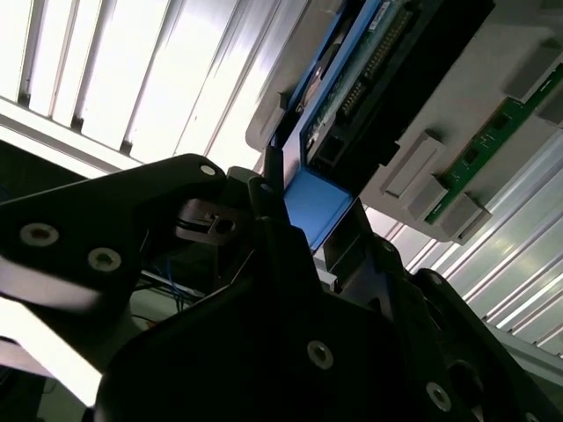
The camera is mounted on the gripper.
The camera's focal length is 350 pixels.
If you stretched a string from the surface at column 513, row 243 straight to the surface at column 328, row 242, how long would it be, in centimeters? 26.8 cm
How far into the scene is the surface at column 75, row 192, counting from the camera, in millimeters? 77 mm
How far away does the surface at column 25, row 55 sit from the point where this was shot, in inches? 9.6 in
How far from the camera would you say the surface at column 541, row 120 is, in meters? 0.256 m
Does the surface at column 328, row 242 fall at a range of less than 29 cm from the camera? Yes
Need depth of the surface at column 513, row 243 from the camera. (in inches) 12.6 in
